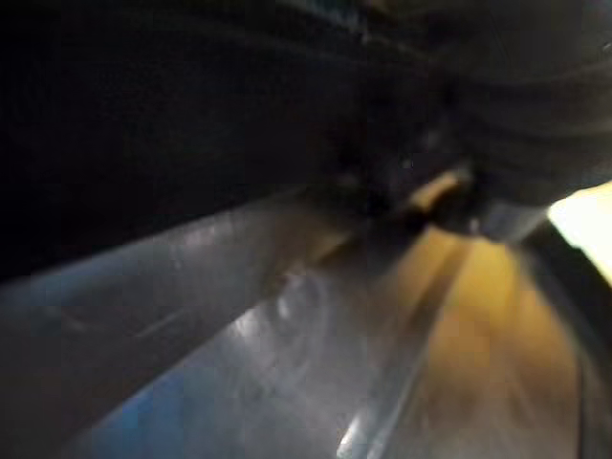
3D dist the surface at (19, 321) to the surface at (118, 368) (cm): 1.5
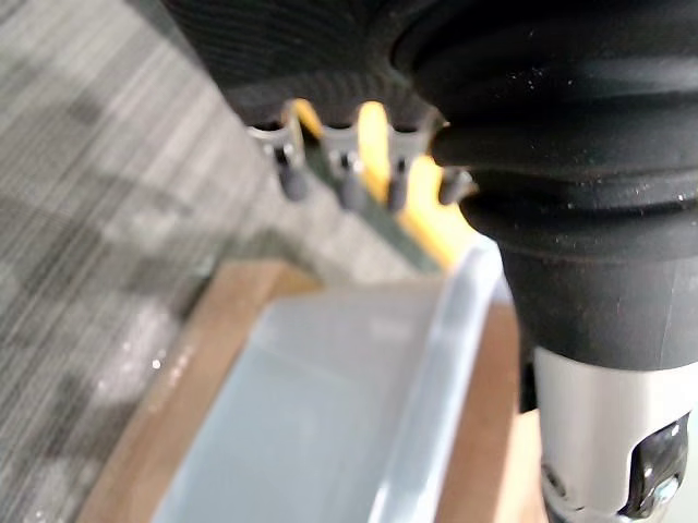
3D dist the surface at (201, 251) to the surface at (591, 488) (cm): 56.4
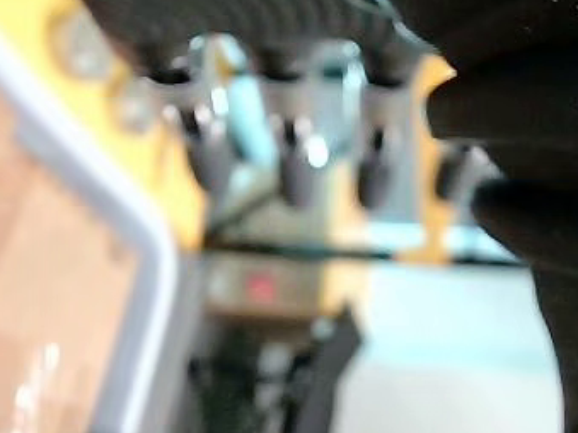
3D dist the surface at (563, 26) to the surface at (4, 360) (cm): 28.0
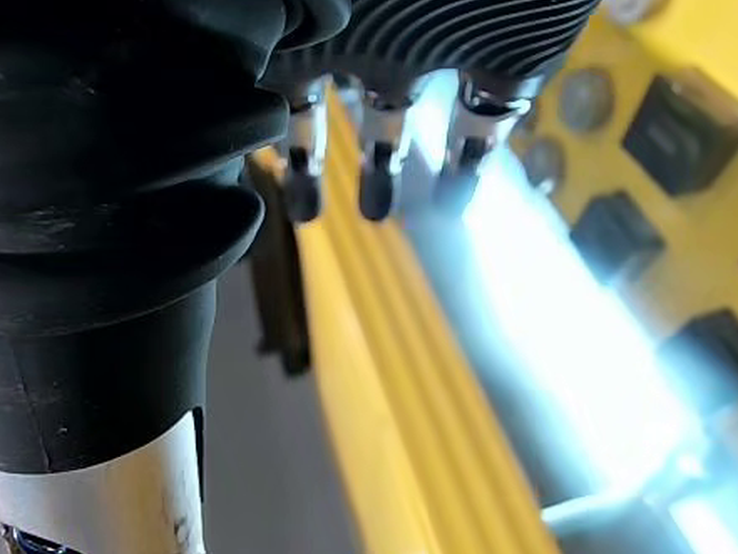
3D dist the surface at (482, 17) to the surface at (303, 22) (cm): 5.4
